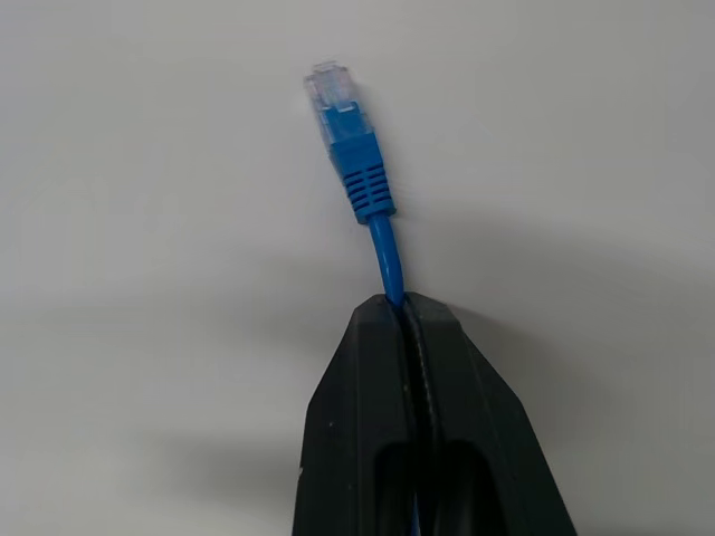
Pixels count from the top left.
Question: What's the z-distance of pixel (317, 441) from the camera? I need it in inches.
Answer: 2.4

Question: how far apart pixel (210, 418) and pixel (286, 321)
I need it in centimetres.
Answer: 3.0

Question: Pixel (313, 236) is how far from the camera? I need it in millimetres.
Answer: 107

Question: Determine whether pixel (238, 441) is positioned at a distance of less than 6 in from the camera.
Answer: Yes.

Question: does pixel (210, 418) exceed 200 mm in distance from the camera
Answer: No.

